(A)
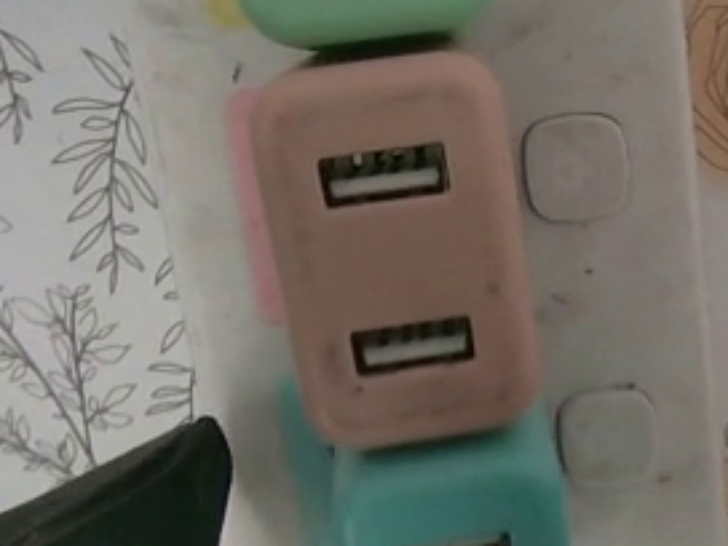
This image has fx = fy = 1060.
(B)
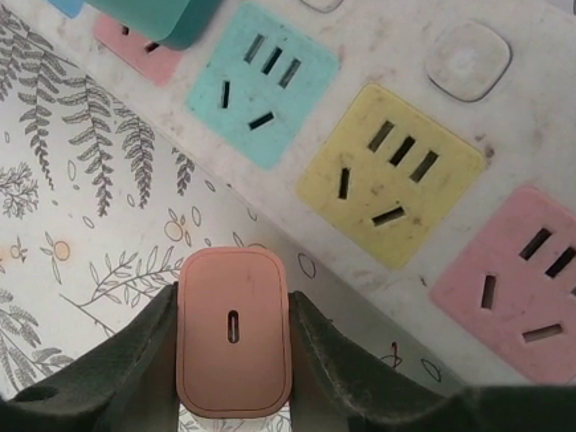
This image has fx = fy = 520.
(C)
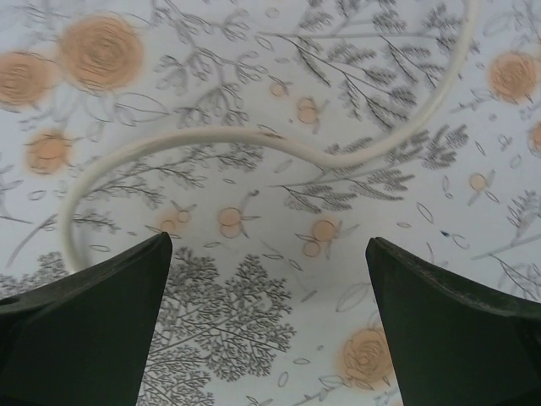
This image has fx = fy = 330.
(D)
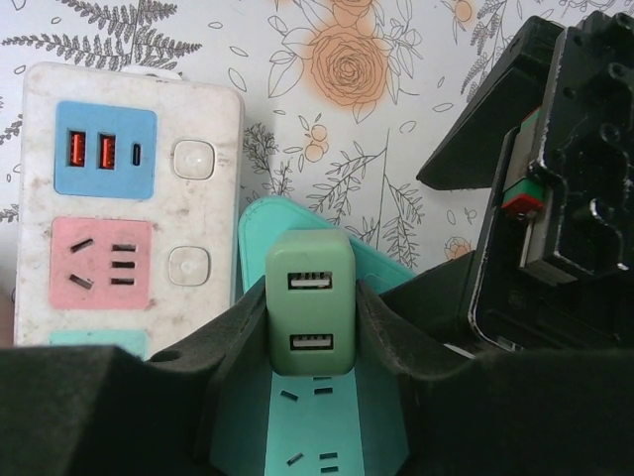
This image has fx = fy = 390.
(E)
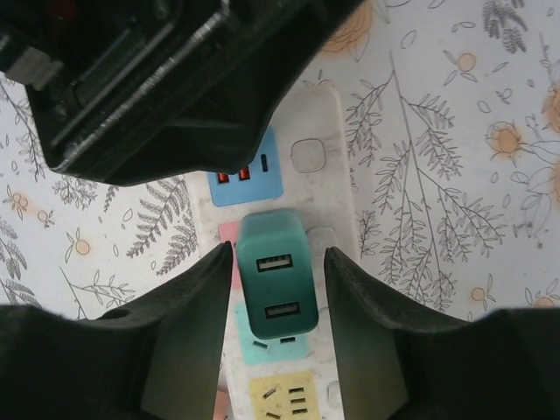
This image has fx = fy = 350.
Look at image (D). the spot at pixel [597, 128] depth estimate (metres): 0.083
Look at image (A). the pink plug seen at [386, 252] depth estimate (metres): 0.110
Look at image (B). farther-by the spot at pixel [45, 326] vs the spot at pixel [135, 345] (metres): 0.116
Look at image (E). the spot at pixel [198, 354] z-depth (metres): 0.090
